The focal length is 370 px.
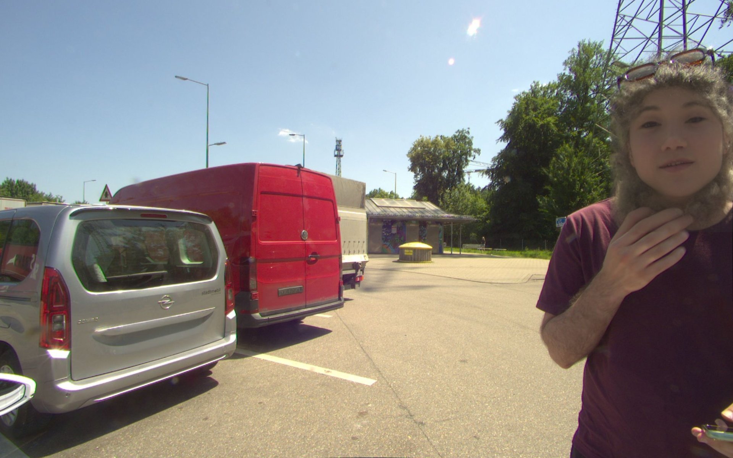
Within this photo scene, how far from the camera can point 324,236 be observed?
5924mm

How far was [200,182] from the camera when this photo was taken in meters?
5.68

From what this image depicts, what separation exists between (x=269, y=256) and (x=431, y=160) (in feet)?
195

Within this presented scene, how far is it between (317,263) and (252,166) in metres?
1.66

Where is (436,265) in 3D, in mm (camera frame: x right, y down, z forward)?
(3628, 1473, 19589)

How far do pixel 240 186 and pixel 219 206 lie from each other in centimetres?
52

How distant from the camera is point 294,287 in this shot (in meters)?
5.36

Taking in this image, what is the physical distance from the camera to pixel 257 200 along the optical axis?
4.97 metres

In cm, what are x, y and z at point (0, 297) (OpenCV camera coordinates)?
(-287, 47, 294)

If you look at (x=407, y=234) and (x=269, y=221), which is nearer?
(x=269, y=221)

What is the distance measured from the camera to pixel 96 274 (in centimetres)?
303

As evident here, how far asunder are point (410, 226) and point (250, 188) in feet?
83.7

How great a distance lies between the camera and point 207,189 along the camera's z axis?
18.1 ft

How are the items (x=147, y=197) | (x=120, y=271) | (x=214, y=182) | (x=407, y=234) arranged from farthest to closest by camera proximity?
1. (x=407, y=234)
2. (x=147, y=197)
3. (x=214, y=182)
4. (x=120, y=271)

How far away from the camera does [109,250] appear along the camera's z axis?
10.8ft

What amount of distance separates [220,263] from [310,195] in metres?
2.10

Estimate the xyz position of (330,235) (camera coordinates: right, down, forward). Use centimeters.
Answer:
(-59, -1, 603)

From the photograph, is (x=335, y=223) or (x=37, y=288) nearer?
(x=37, y=288)

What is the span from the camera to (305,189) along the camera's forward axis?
5.60 meters

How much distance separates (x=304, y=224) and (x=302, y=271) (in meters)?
0.67

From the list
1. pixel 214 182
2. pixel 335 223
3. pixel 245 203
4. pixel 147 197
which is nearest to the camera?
pixel 245 203

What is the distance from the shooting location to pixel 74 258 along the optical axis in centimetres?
281

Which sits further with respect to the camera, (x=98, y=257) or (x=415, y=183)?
(x=415, y=183)
